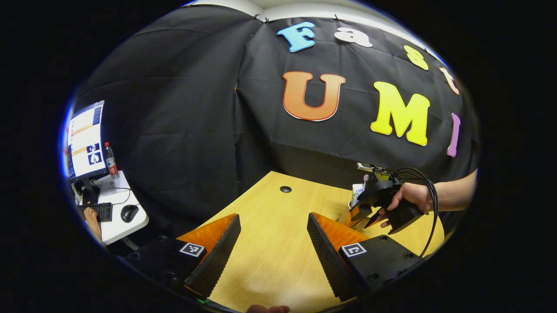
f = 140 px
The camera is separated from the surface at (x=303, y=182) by 0.723 meters.
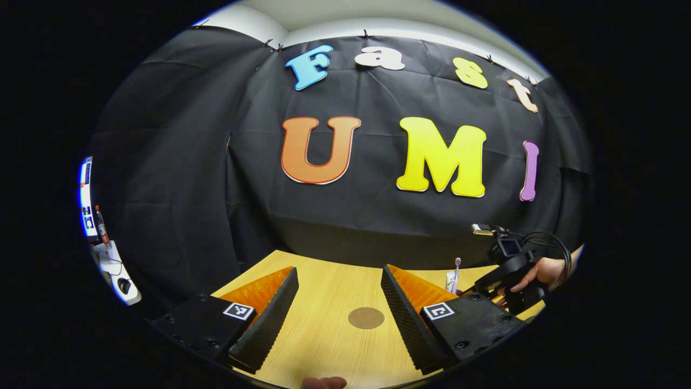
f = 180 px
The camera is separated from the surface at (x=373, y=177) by 0.597 meters.
